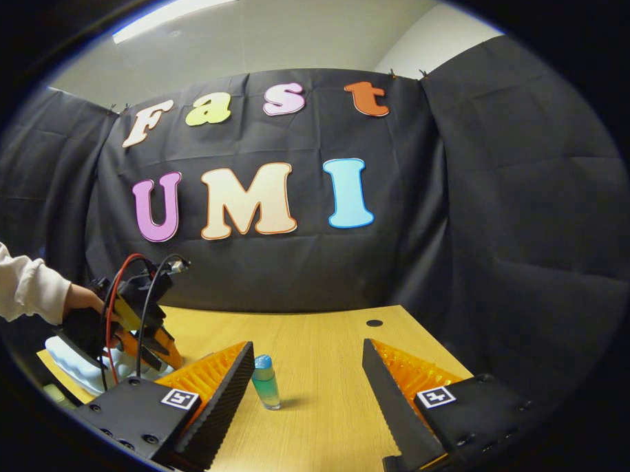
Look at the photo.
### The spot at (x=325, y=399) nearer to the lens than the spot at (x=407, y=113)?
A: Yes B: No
A

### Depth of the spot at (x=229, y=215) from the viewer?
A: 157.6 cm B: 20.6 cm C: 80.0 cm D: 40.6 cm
C

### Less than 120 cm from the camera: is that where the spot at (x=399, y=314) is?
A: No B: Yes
B

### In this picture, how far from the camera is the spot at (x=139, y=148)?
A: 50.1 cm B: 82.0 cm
B

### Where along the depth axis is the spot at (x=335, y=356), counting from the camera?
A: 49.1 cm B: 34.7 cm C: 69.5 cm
A

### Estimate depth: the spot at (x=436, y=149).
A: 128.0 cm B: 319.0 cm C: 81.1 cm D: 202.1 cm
C

